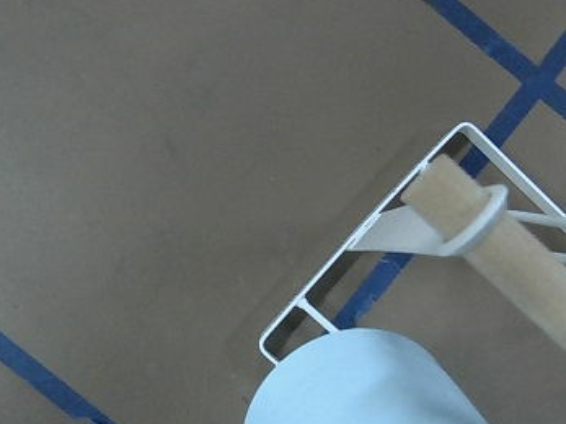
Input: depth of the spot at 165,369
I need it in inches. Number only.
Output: 12.8
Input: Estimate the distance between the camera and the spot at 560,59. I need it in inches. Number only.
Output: 13.4
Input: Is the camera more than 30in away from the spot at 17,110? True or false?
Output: False.
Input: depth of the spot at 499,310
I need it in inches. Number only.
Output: 13.1
